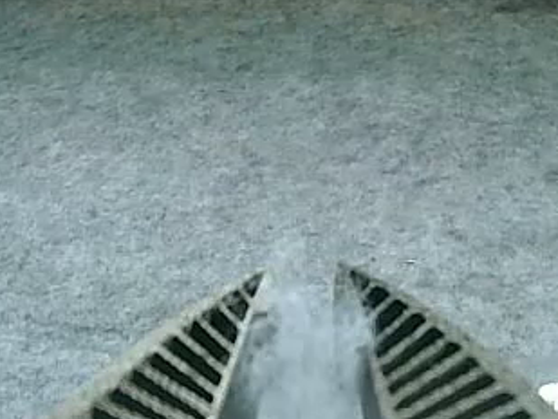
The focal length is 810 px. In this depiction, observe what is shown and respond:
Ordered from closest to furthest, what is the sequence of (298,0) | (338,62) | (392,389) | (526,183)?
(392,389)
(526,183)
(338,62)
(298,0)

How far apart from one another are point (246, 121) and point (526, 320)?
13.7 centimetres

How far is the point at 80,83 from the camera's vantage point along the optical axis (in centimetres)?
35.5

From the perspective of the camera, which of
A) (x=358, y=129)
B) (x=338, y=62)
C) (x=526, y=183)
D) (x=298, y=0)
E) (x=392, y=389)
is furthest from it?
(x=298, y=0)

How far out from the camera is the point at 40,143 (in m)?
0.330

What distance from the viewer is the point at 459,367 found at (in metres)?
0.105

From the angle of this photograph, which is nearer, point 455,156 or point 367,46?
point 455,156

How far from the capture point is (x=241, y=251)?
276 mm

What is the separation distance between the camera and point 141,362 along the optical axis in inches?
4.24

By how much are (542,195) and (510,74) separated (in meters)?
0.069

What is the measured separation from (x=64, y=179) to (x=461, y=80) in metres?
0.161

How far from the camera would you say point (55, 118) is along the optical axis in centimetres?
34.1

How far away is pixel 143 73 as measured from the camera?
35.6 centimetres

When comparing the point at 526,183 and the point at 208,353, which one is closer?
the point at 208,353

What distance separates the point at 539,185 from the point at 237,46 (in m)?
0.151

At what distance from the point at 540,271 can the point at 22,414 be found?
161 mm

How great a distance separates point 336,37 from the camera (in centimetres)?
35.6

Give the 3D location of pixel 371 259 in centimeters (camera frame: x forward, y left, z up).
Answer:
(26.6, -3.0, -1.6)

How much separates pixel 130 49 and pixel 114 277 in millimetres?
133

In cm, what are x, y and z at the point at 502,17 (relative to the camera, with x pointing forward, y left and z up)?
(35.2, -9.9, 8.5)

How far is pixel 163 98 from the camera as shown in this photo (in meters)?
0.341

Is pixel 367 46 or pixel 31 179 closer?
pixel 31 179

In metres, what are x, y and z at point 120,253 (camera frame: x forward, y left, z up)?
(0.283, 0.054, -0.015)
